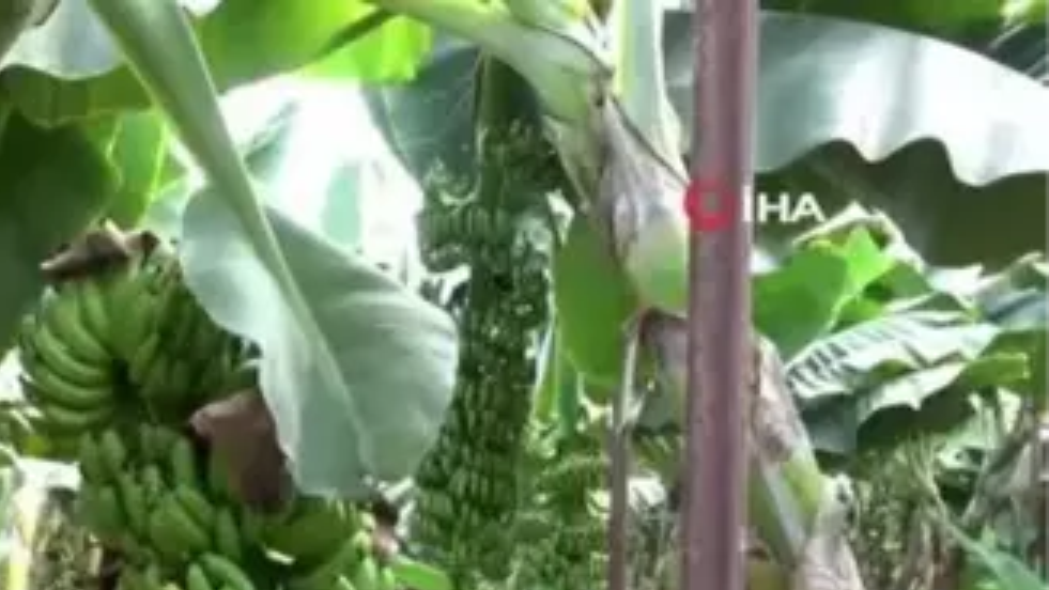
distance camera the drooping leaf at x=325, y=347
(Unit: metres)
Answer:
4.31
